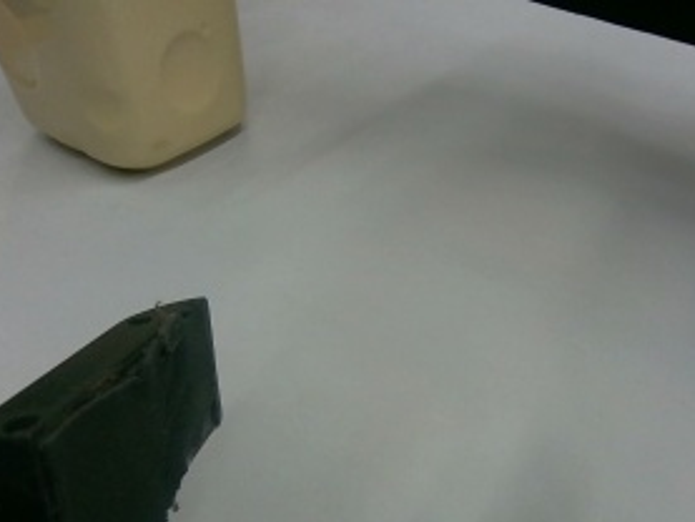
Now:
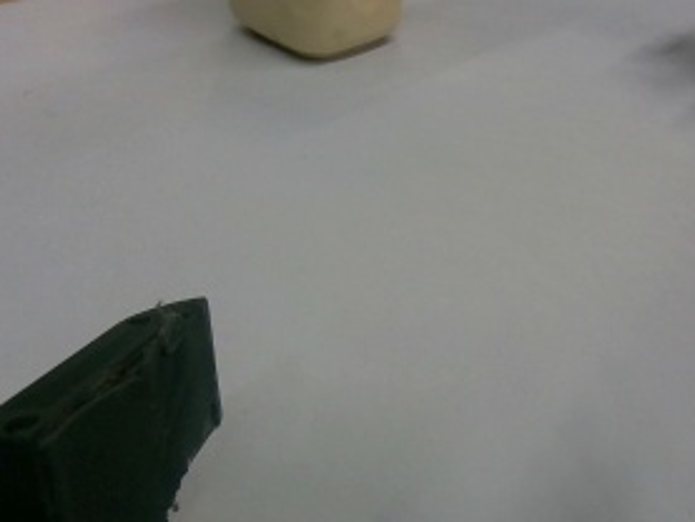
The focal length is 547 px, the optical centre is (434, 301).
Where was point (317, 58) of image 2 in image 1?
[141, 171]
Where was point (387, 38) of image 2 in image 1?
[236, 128]
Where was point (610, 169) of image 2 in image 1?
[501, 293]
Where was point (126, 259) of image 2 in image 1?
out of view
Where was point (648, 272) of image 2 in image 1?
[550, 455]
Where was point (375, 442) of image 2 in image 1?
out of view
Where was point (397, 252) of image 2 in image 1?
[224, 486]
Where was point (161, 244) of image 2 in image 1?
out of view
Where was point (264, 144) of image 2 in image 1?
[54, 322]
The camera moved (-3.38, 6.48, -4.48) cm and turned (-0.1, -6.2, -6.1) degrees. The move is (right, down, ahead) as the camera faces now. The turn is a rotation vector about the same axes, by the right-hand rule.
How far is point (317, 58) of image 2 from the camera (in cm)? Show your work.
Same point in image 1: (141, 171)
Lens distortion: small
Corrected for the turn = (141, 171) rotated by (0.1, 6.2, 6.1) degrees = (227, 150)
Disparity in y = 150 − 58 = 92 px
Pixels from centre = 150 − 301 = -151 px
Depth = (focal length × move down − pixels from centre × move ahead) / disparity = (547 × 6.48 − (-151) × (-4.48)) / 92 = (3544.56 − 676.48) / 92 = 2868.08 / 92 = 31.2 cm
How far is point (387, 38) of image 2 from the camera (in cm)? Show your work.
Same point in image 1: (236, 128)
Lens distortion: small
Corrected for the turn = (236, 128) rotated by (0.1, 6.2, 6.1) degrees = (319, 116)
Disparity in y = 116 − 38 = 78 px
Pixels from centre = 116 − 301 = -185 px
Depth = (focal length × move down − pixels from centre × move ahead) / disparity = (547 × 6.48 − (-185) × (-4.48)) / 78 = (3544.56 − 828.8) / 78 = 2715.76 / 78 = 34.8 cm
